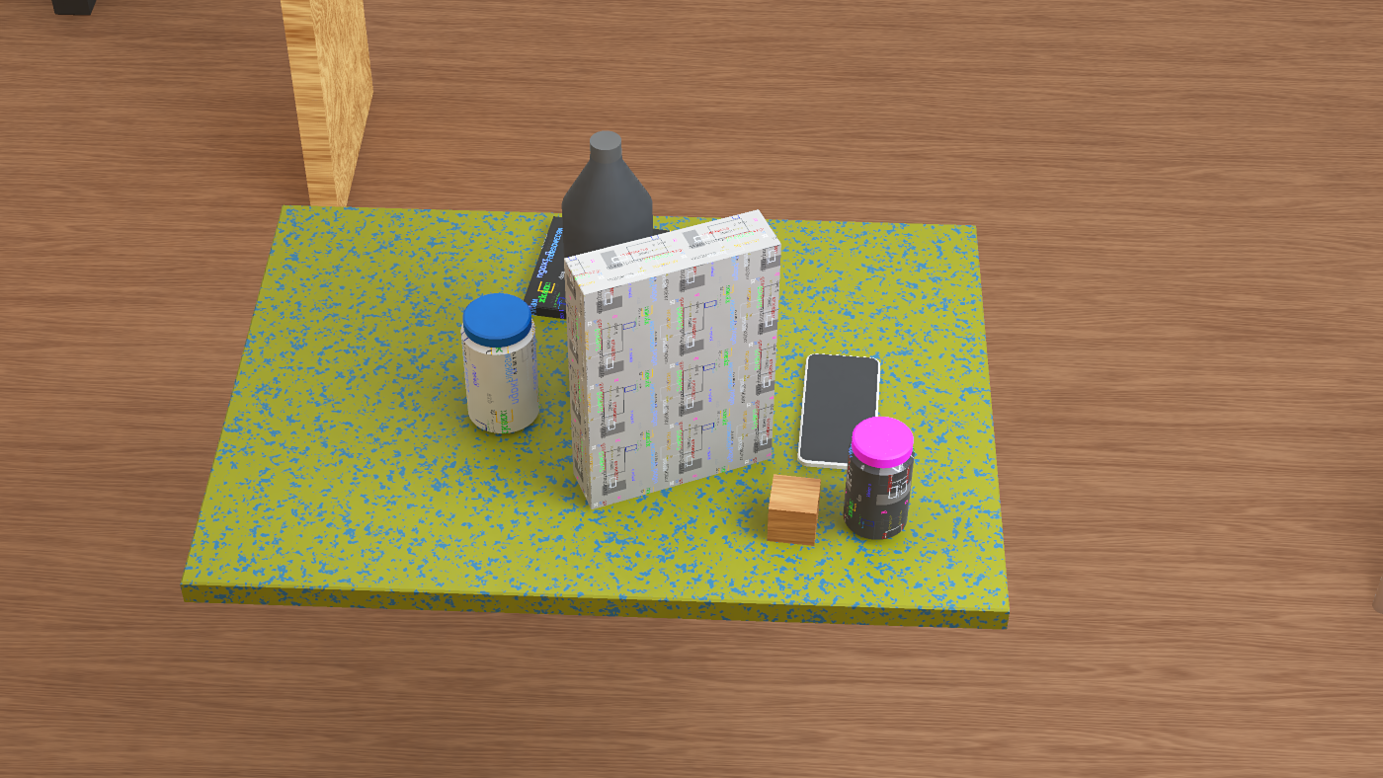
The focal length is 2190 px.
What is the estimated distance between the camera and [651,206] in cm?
211.1

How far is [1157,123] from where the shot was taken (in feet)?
12.450

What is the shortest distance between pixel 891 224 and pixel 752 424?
41.5 centimetres

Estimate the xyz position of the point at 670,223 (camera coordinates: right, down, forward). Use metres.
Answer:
(-0.024, -0.186, 2.458)

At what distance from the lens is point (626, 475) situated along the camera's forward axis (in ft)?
6.982

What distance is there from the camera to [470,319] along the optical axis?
2141 millimetres

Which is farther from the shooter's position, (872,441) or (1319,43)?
(1319,43)

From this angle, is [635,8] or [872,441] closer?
[872,441]

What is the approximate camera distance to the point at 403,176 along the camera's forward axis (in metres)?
3.676

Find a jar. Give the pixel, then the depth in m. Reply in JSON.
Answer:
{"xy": [500, 363], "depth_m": 2.142}

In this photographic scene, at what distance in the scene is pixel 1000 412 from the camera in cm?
328.1

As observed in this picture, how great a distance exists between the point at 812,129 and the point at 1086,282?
1.897 feet

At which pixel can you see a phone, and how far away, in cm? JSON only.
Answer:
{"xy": [835, 406], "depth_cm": 223.8}

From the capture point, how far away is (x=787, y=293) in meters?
2.374

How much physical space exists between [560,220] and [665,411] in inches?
16.82

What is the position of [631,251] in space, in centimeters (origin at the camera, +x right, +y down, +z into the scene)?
(-5.4, -12.5, 198.8)

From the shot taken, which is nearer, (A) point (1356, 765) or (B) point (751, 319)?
(B) point (751, 319)

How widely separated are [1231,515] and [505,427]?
4.408ft

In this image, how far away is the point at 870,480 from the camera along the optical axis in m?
2.055
